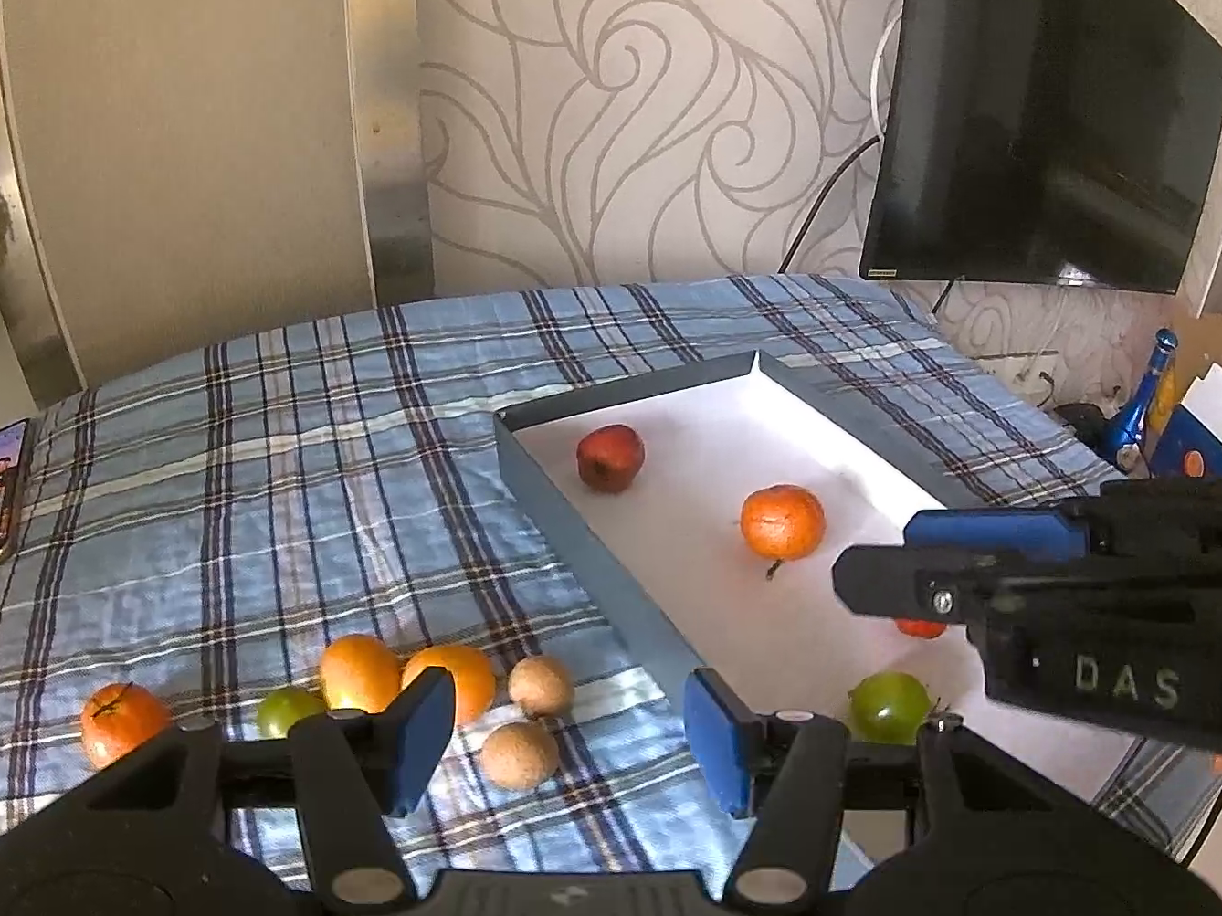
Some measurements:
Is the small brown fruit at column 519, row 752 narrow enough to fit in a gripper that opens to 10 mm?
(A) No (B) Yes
(A) No

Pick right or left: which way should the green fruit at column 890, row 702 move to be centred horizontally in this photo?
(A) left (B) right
(A) left

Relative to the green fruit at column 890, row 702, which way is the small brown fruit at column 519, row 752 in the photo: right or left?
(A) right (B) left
(B) left

